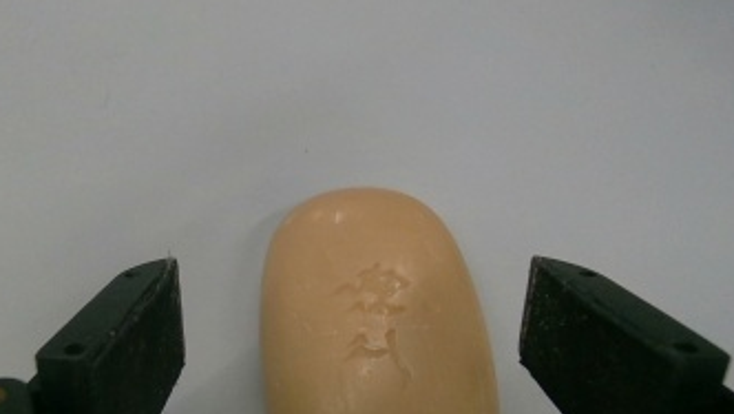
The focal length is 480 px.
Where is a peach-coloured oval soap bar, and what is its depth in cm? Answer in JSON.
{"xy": [379, 375], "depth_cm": 11.1}
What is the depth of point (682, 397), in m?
0.064
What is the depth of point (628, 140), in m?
0.172
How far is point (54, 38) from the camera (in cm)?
20.4
